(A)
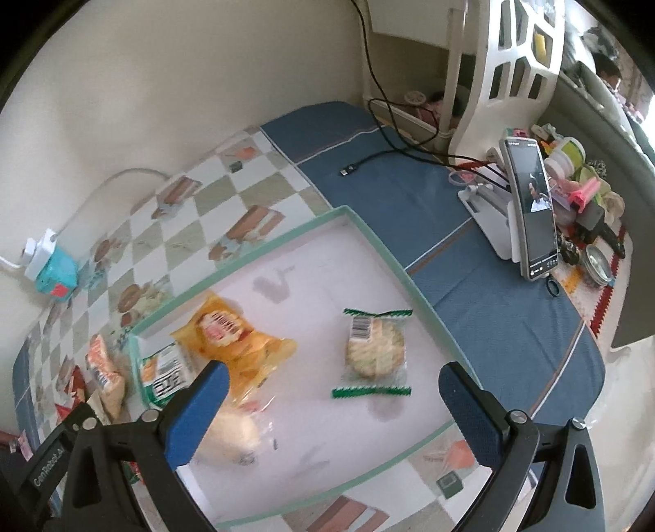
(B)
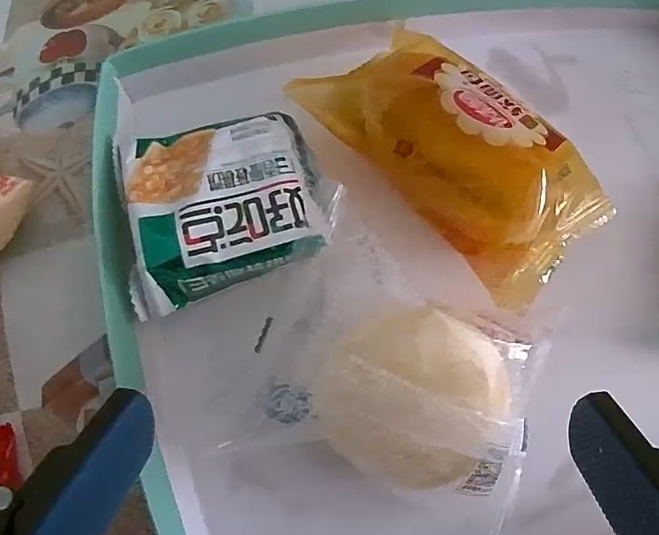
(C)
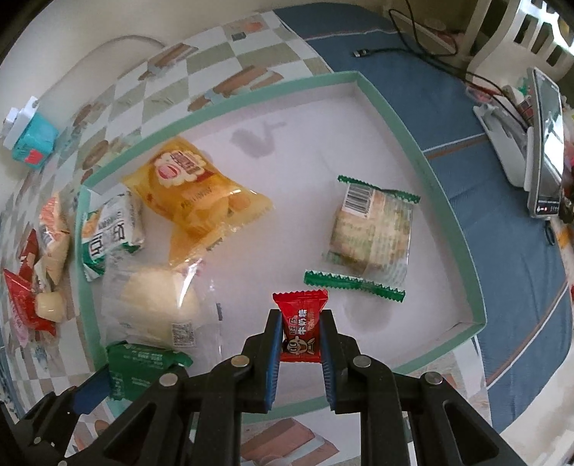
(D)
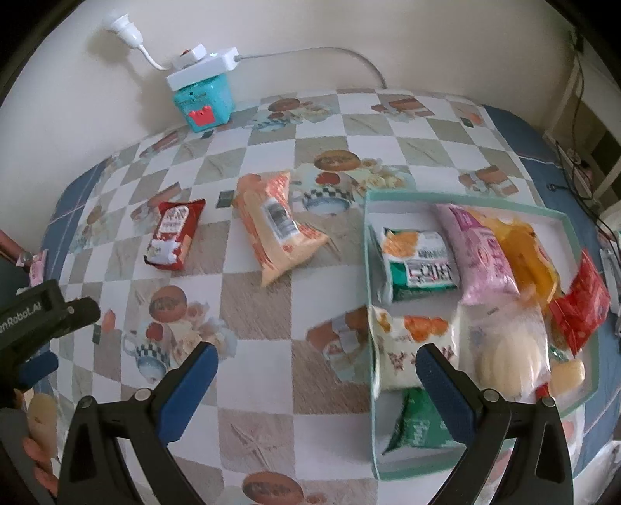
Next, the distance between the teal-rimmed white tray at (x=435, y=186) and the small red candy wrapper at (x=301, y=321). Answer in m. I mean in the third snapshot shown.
0.125 metres

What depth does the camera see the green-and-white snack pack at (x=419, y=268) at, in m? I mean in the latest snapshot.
0.164 metres

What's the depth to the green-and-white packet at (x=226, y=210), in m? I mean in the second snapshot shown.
0.152 metres

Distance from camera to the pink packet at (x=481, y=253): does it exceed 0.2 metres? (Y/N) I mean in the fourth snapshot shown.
N

